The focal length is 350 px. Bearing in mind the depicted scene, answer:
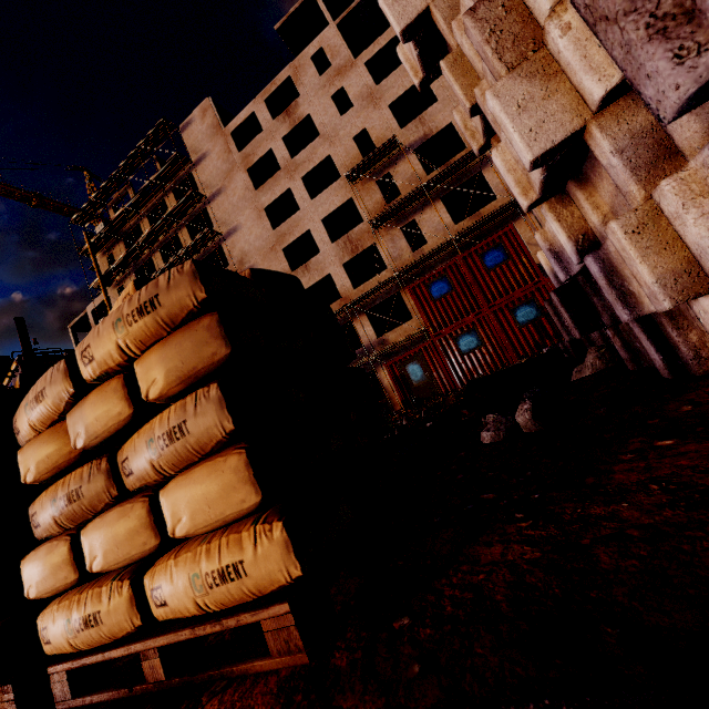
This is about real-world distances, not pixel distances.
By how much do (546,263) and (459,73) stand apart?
152cm

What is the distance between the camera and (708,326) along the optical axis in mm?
1162

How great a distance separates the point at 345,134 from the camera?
2614 cm

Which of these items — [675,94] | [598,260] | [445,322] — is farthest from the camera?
[445,322]

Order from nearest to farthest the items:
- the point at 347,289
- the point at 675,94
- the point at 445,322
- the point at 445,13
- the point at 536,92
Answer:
the point at 675,94, the point at 536,92, the point at 445,13, the point at 445,322, the point at 347,289

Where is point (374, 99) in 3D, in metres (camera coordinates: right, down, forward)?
(1.46, -18.15, 25.20)

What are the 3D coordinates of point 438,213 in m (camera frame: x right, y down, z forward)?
(5.09, -8.60, 21.58)

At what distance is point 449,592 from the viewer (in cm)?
88

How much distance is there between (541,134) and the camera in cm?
142

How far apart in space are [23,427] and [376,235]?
2342cm

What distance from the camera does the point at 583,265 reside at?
2.04 m

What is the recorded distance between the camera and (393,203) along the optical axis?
2277 cm

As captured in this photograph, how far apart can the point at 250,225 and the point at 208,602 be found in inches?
1260

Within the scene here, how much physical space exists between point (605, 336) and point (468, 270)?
12.9 metres

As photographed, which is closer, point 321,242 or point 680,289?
point 680,289

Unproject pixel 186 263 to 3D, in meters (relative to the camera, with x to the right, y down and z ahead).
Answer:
(-0.52, -0.28, 1.09)

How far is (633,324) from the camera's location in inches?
70.7

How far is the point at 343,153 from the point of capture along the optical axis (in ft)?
85.9

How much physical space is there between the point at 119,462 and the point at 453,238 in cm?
2266

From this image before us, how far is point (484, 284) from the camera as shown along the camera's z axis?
47.9ft

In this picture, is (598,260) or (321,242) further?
(321,242)

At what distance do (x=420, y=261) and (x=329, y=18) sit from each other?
68.6ft

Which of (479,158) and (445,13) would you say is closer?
(445,13)
